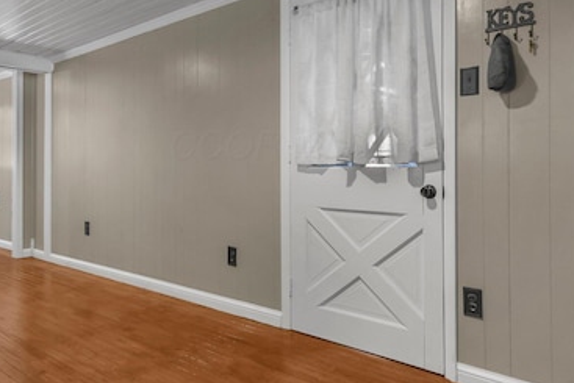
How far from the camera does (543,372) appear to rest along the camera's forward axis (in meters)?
2.26

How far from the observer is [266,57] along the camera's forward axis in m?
3.21

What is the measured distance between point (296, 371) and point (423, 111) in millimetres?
1556

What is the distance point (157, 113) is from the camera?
402 cm

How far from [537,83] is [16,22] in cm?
410

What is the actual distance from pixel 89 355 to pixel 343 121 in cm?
203

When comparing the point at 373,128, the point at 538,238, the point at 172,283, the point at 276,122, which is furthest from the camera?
the point at 172,283

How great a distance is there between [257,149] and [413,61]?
4.21 ft

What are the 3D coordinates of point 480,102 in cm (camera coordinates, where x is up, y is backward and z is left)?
(45, -234, -97)

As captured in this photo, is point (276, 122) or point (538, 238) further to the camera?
point (276, 122)

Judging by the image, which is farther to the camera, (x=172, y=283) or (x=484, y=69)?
(x=172, y=283)

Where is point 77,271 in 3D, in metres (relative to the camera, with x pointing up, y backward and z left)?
(-0.82, -4.93, 2.21)

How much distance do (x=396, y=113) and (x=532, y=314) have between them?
3.87 ft

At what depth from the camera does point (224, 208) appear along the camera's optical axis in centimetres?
357

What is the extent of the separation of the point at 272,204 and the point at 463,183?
4.32 feet

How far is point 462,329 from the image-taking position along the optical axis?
97.8 inches

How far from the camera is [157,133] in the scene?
4.02m

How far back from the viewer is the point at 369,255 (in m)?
2.82

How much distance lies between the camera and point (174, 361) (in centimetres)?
272

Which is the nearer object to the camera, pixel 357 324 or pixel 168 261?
pixel 357 324

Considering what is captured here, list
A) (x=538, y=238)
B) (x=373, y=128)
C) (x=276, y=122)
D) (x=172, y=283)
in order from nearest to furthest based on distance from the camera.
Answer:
(x=538, y=238) < (x=373, y=128) < (x=276, y=122) < (x=172, y=283)

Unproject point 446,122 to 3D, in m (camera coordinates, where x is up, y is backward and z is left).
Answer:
(0.37, -2.46, -0.84)

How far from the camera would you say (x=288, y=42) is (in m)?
3.08
